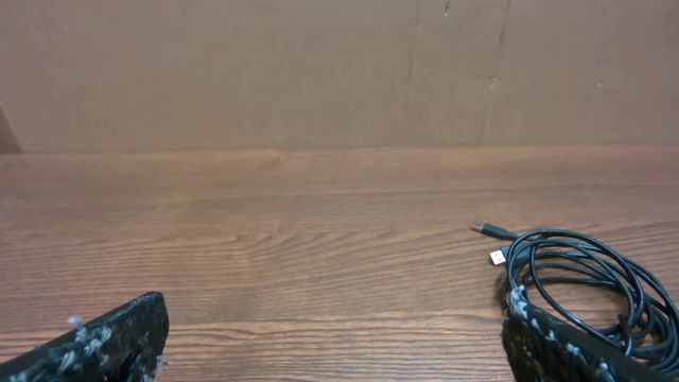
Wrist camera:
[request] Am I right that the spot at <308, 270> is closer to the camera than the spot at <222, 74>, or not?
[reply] yes
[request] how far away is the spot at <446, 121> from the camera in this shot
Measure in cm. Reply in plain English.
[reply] It's 62.3 cm away.
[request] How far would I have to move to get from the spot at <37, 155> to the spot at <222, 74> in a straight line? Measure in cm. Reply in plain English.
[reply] My estimate is 36.0 cm.
